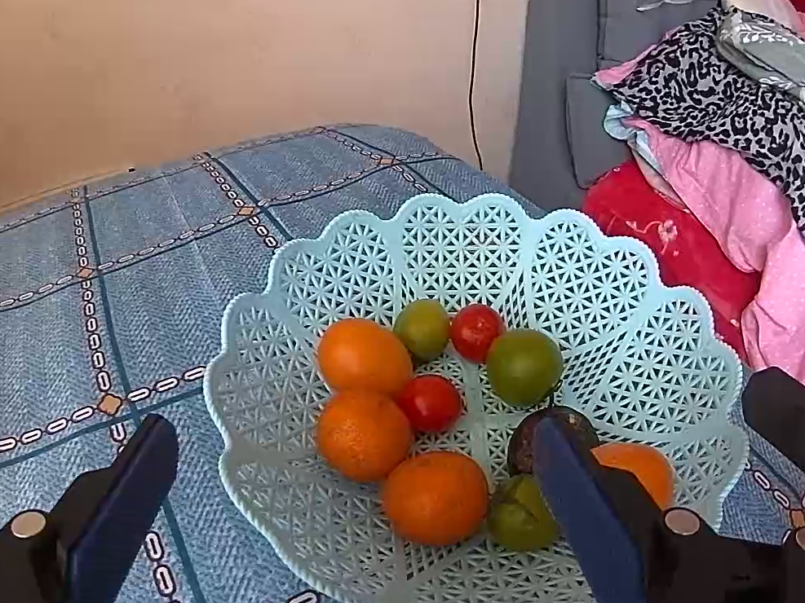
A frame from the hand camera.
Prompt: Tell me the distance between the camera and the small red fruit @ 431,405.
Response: 7.9in or so.

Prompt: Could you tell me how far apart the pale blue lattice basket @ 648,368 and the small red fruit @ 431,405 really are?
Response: About 4.2in, straight-line.

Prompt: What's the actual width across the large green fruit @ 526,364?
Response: Close to 1.3in.

